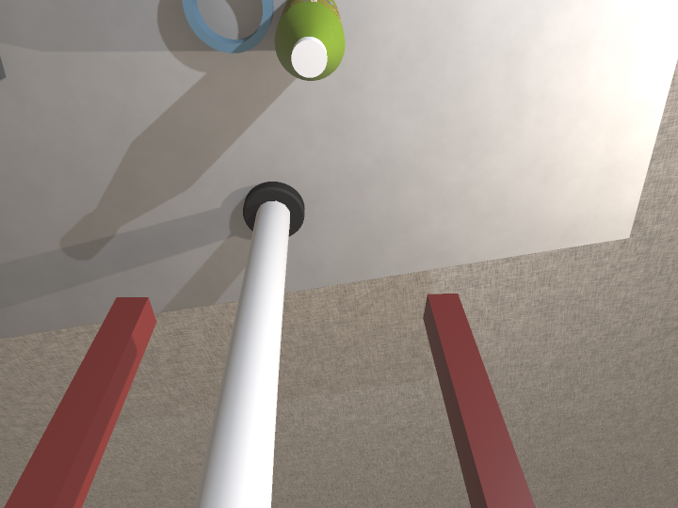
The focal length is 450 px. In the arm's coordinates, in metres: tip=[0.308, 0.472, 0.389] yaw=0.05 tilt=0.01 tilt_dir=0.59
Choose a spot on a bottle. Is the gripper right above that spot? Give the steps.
Bottle: at (309, 35)
Where the gripper would land: (307, 57)
Error right in the picture ~ 0.002 m
Error up in the picture ~ 0.013 m
Picture right, in the arm's axes = (cos(yaw), sin(yaw)) = (cos(0.05), sin(0.05)) = (0.999, 0.050)
Picture up, in the arm's axes = (-sin(yaw), cos(yaw)) = (-0.050, 0.999)
Move = error right * picture right + error up * picture up = 0.002 * (0.999, 0.050) + 0.013 * (-0.050, 0.999) = (0.001, 0.013) m
Target = tip + move = (0.308, 0.472) + (0.001, 0.013) = (0.309, 0.485) m
Length of the move = sqrt(0.001**2 + 0.013**2) = 0.013 m
Lined up (within 0.02 m)? 0.013 < 0.02, so yes
